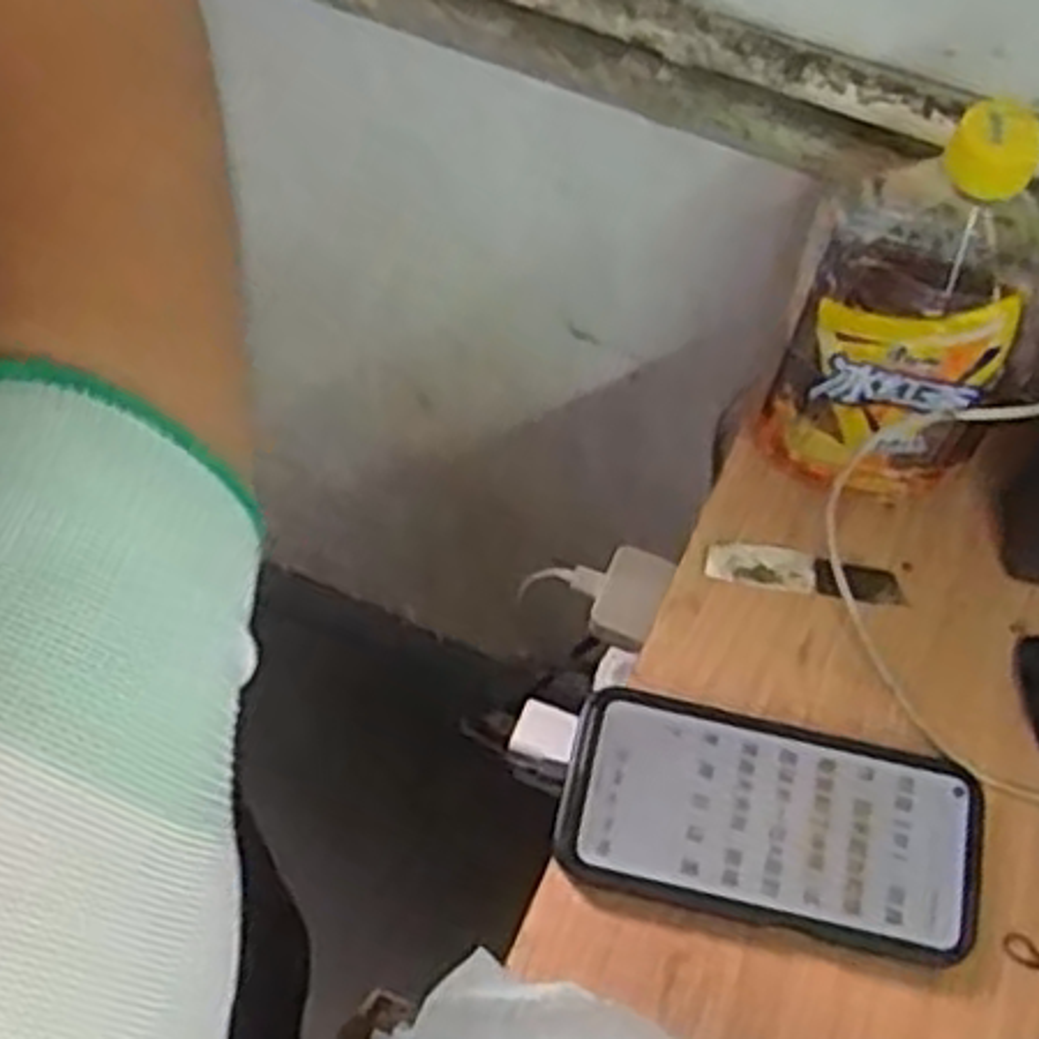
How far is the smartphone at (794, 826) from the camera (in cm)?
53.0
